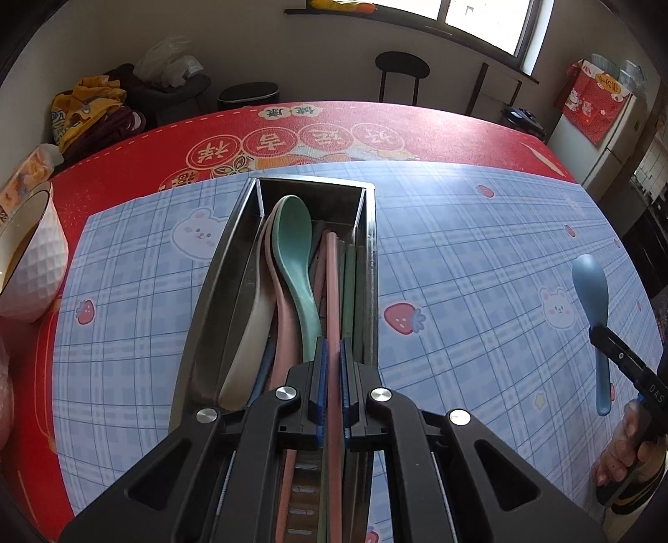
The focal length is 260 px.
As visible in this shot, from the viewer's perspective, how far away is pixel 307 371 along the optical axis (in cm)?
9.3

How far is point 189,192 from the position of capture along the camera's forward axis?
0.225 m

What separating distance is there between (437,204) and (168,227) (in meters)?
0.265

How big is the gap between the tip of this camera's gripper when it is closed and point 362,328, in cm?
1.8

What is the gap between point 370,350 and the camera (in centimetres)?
12.2

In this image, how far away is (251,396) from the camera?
0.130m

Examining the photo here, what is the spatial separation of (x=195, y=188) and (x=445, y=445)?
28.2 cm

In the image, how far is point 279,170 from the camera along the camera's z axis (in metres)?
0.248

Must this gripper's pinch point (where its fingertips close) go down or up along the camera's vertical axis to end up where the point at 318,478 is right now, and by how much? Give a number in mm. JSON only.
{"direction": "down", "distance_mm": 81}

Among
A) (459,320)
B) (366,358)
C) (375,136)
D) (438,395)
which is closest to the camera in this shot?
(366,358)

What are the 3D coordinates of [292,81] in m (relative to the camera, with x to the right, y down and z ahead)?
(-0.167, -0.820, 0.835)

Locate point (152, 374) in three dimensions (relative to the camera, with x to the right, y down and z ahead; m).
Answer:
(-0.122, 0.066, 0.134)

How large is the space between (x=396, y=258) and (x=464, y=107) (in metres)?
1.479

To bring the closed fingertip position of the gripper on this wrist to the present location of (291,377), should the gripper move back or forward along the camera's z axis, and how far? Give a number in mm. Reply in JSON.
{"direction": "back", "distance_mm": 41}

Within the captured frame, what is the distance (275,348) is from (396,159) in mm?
258

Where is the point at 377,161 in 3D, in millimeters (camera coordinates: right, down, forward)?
(53, -134, 274)

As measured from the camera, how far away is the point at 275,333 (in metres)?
0.143

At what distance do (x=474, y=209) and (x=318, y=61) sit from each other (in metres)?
0.994

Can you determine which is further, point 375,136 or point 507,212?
point 375,136

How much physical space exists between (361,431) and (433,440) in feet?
0.074

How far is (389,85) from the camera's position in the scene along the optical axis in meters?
0.910

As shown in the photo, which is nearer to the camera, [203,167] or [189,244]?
[189,244]

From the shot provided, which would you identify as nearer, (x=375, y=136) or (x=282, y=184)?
(x=282, y=184)

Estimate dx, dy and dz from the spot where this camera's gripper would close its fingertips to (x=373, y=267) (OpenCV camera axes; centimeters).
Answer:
(2.4, -4.0, 1.4)

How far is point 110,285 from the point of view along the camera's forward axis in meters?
0.162

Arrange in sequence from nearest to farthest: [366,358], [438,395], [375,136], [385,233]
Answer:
[366,358], [438,395], [385,233], [375,136]

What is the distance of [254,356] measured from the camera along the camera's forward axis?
134mm
